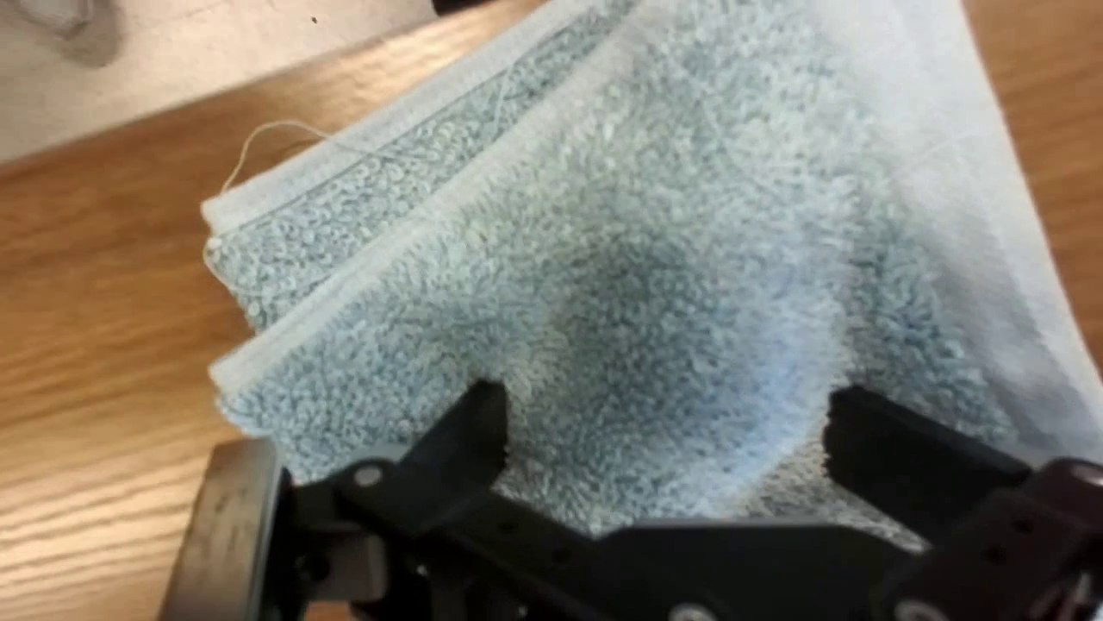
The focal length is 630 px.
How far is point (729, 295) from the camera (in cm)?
14.3
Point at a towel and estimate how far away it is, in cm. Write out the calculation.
Pixel: (687, 257)
Edge pixels: (216, 269), (1051, 269)
Size in the image = 1051 - 216 = 835 px
Physical size ≈ 18.9 cm
Depth = focal length * physical size / size in the image = 630 * 18.9 / 835 = 14.3 cm
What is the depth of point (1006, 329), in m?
0.141
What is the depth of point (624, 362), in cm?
14.9
